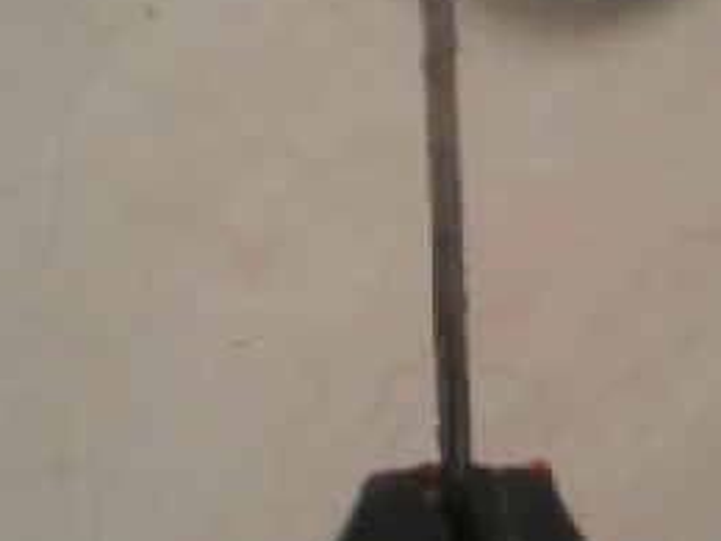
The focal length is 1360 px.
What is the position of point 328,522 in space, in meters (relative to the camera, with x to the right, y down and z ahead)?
(-0.006, 0.049, 0.267)

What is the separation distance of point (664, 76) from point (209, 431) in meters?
0.11

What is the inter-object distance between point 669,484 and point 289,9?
0.11 metres

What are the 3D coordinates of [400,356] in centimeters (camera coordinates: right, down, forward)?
(0.7, 1.6, 25.2)

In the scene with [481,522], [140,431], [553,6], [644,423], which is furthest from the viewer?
[140,431]

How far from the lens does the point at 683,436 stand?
245mm

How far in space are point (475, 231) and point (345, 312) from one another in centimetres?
2.9

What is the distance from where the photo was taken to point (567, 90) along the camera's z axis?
0.754 ft

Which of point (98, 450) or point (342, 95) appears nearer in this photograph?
point (342, 95)

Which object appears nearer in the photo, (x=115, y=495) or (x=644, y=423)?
(x=644, y=423)

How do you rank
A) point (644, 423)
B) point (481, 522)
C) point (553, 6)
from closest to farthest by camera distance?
1. point (481, 522)
2. point (553, 6)
3. point (644, 423)

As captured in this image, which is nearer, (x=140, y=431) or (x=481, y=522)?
(x=481, y=522)

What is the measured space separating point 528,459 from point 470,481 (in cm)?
14.2

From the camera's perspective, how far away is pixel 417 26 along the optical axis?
0.760ft

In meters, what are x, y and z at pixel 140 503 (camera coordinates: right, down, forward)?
(-0.043, 0.046, 0.275)

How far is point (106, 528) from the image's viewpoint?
0.28 meters

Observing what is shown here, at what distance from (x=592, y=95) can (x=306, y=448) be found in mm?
87

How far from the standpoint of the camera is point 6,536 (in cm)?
28.4

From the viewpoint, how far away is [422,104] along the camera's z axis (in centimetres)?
23.6

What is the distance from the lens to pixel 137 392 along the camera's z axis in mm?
266

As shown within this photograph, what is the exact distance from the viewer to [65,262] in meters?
0.26

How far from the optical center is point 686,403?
0.24 m

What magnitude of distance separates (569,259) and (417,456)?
4.9 cm
